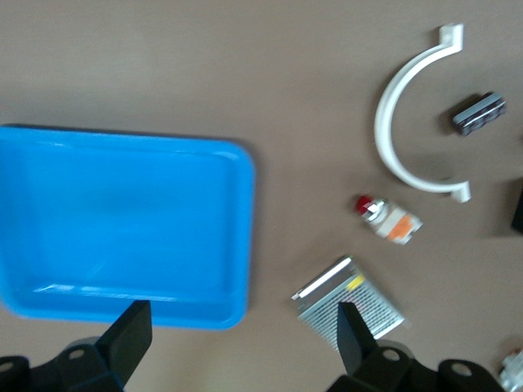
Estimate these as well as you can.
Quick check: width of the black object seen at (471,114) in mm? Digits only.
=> 36
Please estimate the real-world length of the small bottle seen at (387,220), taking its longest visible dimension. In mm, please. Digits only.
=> 79
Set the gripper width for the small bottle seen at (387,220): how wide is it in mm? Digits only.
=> 42
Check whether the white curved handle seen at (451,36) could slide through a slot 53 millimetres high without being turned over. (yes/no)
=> Yes
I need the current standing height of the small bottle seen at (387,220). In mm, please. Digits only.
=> 28
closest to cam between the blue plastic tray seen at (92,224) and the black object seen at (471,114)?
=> black object
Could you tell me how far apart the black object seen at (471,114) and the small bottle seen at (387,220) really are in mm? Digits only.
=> 146
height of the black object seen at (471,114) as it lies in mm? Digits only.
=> 22
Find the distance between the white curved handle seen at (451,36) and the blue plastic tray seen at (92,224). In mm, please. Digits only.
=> 469
